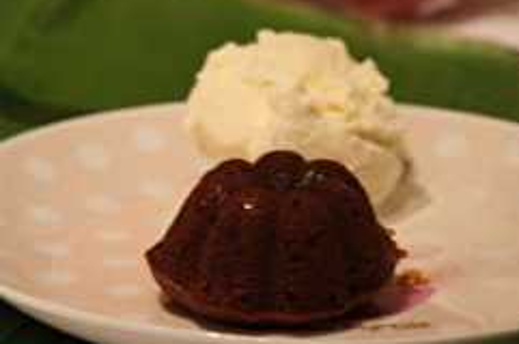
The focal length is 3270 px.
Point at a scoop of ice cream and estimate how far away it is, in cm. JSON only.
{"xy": [298, 108], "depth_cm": 73.4}
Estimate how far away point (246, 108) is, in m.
0.737
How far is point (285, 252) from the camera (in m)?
0.696
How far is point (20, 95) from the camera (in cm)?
83.1
